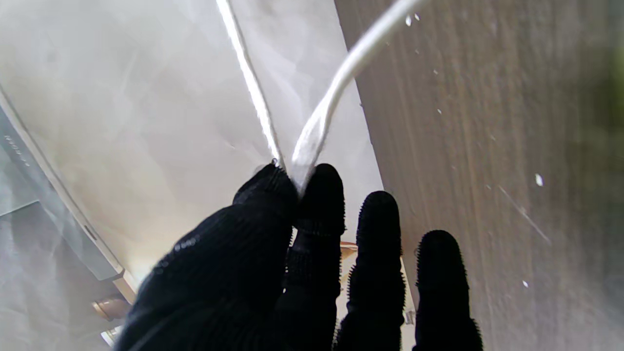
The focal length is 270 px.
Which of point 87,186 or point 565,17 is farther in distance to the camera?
point 87,186

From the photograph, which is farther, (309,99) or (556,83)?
(309,99)

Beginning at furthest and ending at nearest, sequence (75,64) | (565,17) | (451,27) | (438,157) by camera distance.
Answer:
(75,64) > (438,157) > (451,27) > (565,17)

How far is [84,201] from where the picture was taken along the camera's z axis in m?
0.415

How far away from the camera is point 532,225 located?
4.70 inches

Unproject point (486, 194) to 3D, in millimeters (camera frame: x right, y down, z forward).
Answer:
(103, 3, 148)

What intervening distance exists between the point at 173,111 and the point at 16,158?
244mm

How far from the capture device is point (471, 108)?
0.436 feet

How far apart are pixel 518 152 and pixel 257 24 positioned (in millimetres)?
366

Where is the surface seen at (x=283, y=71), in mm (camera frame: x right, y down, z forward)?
(-27, -169, 382)

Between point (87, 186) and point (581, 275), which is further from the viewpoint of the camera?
point (87, 186)

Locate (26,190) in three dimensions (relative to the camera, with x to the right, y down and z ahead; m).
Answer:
(-0.426, 0.002, 0.403)

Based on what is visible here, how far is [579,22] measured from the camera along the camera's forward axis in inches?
2.80

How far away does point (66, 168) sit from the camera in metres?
0.399

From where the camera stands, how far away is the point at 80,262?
444mm

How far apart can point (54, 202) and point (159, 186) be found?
164 mm

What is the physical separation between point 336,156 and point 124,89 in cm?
32.8

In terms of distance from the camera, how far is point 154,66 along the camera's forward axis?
0.375m

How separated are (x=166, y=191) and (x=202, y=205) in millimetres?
58

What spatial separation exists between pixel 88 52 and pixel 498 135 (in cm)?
48.3

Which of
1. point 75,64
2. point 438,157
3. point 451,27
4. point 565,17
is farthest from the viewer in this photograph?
point 75,64

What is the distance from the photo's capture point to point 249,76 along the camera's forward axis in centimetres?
38.5

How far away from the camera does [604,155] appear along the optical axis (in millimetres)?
77
